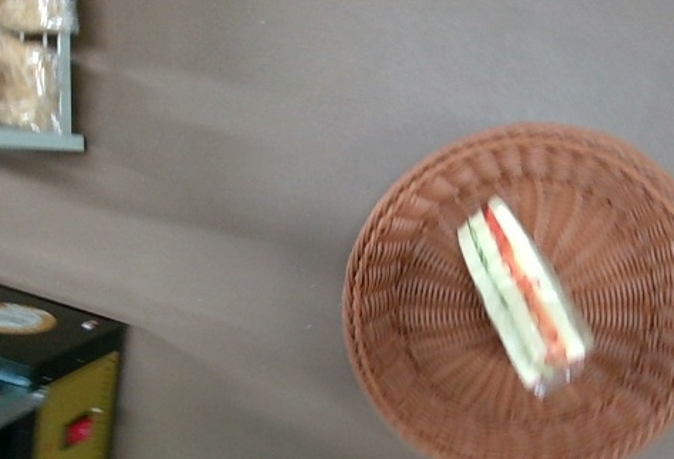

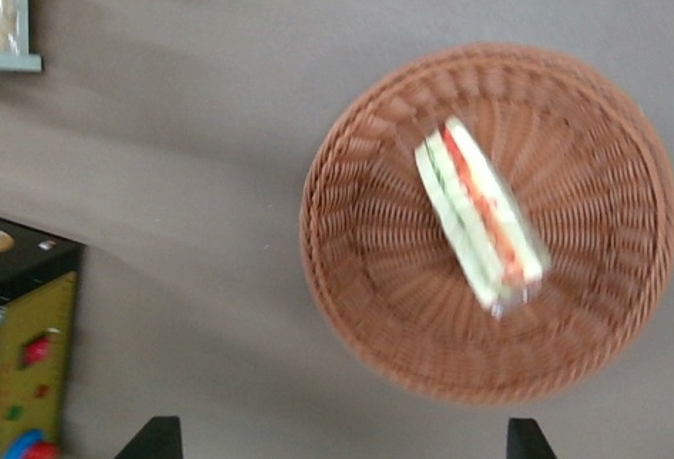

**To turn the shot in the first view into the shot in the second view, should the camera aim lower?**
yes

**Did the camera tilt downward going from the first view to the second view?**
yes

